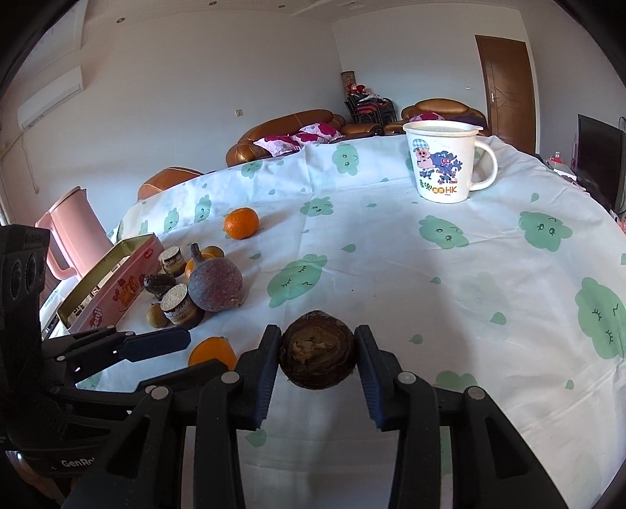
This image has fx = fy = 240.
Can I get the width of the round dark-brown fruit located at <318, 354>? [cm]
Maybe 3.6 centimeters.
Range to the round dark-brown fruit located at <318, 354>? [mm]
The round dark-brown fruit located at <318, 354> sits about 99 millimeters away.
